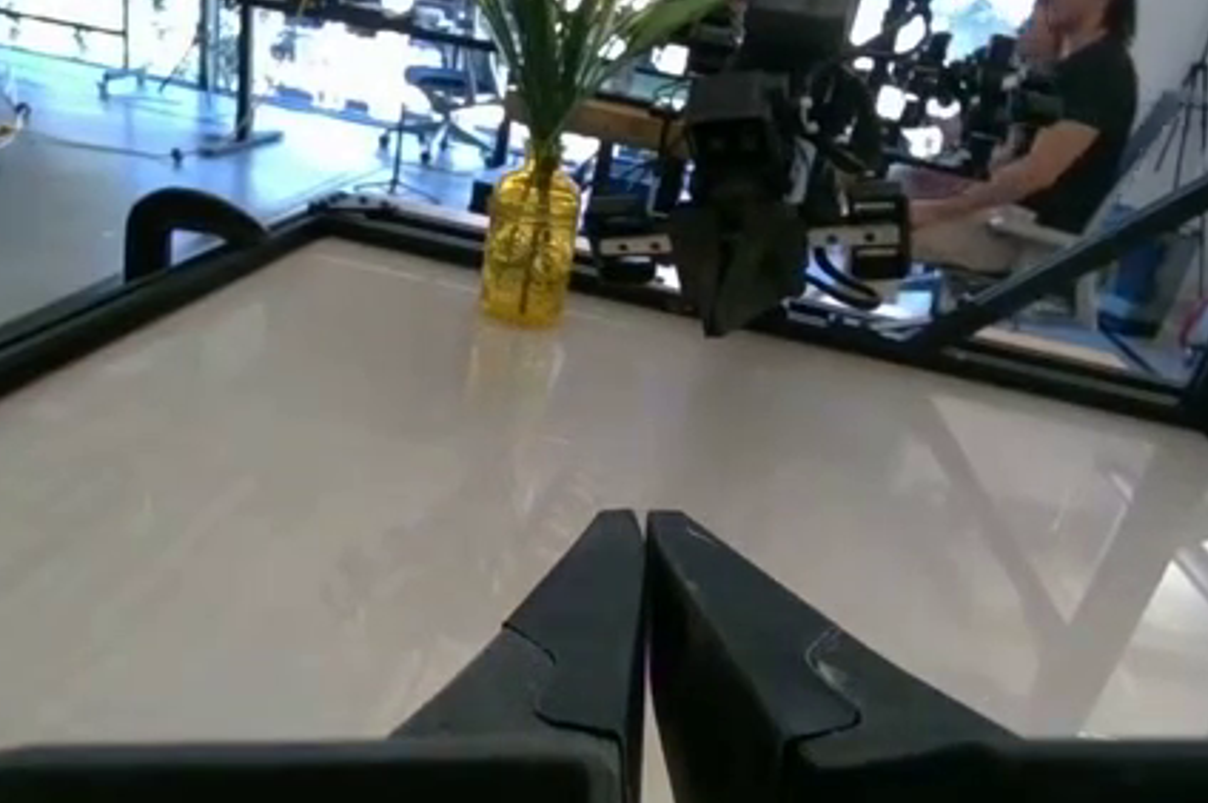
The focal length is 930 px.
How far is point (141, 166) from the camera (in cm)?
397.1
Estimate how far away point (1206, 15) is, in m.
3.933
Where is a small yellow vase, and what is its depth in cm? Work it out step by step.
Position in the image: (531, 240)
Edge pixels: (520, 322), (542, 153)
Size in pixels = √((542 − 520)² + (322 − 153)²) = 170 px
Physical size ≈ 11.9 cm
Depth = focal length × physical size / size in pixels = 930 × 11.9 / 170 = 65.1 cm
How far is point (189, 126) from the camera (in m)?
4.542
